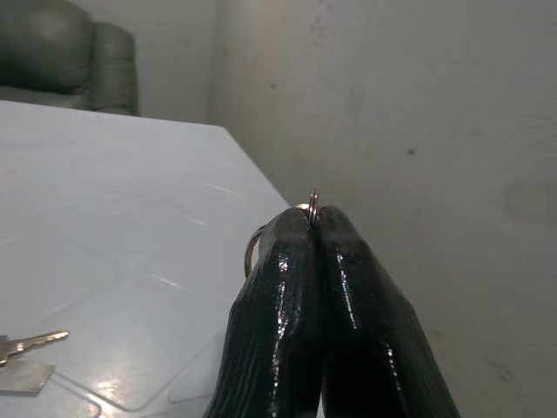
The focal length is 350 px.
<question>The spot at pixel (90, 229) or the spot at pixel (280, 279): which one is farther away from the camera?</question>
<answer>the spot at pixel (90, 229)</answer>
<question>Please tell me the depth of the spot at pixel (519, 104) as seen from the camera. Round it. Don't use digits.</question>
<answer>thirty-four centimetres</answer>
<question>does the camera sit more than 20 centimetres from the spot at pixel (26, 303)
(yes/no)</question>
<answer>yes</answer>
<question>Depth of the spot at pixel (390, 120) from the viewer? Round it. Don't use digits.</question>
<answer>fifty-one centimetres</answer>
